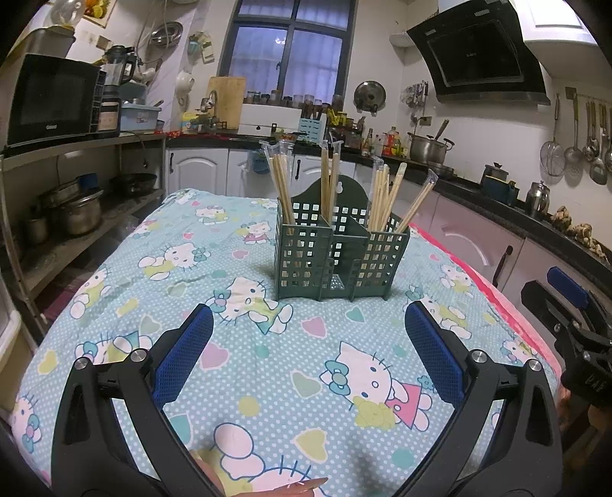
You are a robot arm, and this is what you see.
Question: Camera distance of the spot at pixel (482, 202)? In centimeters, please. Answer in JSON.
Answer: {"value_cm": 53.2}

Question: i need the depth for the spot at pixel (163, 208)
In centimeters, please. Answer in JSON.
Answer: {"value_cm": 55.6}

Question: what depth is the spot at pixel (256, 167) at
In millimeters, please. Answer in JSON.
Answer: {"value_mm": 1303}

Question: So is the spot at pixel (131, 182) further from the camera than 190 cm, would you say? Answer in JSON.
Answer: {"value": false}

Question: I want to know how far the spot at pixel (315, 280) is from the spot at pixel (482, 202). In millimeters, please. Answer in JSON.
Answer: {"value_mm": 572}

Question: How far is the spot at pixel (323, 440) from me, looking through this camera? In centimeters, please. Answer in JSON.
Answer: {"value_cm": 13.9}

